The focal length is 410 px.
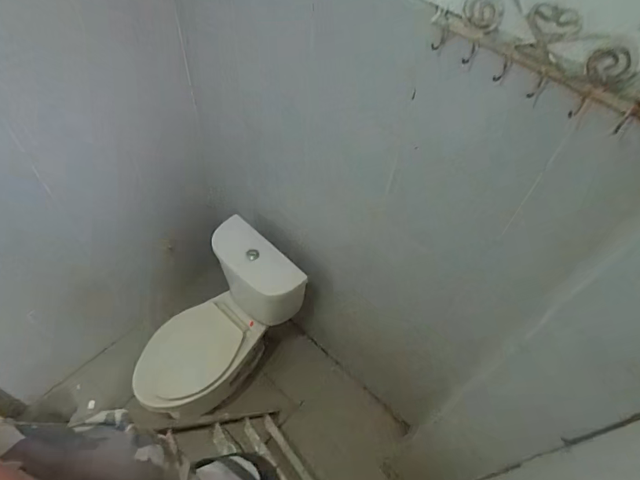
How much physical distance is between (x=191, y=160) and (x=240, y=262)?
43.0 cm

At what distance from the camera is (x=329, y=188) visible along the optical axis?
131.5cm

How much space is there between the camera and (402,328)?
1.857m

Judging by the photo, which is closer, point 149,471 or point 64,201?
point 149,471

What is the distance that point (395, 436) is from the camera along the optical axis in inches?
73.73

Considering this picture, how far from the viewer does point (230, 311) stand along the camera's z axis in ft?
5.772

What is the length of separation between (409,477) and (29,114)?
1870 millimetres

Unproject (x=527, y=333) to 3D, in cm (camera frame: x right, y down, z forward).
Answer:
(74.7, 33.6, 149.9)

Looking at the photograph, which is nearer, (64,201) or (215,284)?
(64,201)

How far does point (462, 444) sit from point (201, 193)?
4.795 feet

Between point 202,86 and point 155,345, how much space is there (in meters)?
1.049

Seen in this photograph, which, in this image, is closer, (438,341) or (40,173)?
(40,173)

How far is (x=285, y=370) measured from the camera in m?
2.108

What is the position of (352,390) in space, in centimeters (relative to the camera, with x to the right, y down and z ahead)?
(15.7, 73.1, 202.6)

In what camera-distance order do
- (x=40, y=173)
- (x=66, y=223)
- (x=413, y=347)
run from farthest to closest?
(x=413, y=347), (x=66, y=223), (x=40, y=173)

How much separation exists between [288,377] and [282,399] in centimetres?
10.9

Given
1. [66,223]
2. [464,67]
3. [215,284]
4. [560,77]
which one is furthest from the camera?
[215,284]

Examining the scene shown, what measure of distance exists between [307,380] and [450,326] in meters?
0.806

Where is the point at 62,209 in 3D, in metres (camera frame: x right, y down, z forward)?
(-0.735, -0.087, 1.160)

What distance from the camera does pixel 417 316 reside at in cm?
178.6

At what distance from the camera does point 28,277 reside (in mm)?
1312

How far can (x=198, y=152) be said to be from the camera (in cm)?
139.8

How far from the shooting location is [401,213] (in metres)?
1.275
